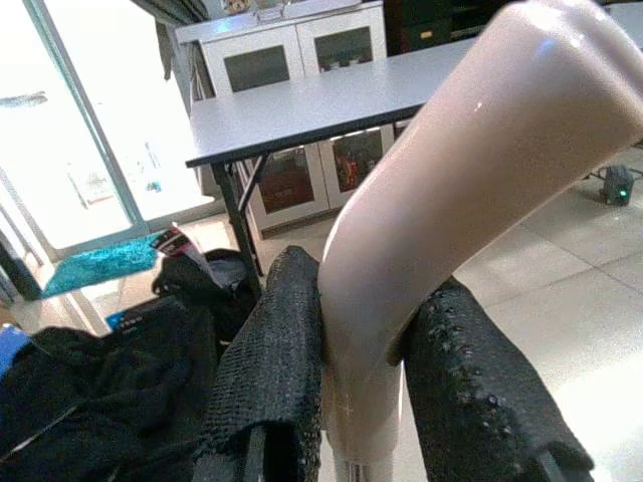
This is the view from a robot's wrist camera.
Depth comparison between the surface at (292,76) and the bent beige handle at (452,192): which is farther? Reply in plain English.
The farther one is the surface at (292,76).
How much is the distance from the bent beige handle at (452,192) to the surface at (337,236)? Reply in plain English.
The distance is about 2.3 cm.
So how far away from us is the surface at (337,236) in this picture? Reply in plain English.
That's 7.6 cm.
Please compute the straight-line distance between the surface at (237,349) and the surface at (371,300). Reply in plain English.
~2.4 cm
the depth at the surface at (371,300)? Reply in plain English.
Somewhere near 7.2 cm.
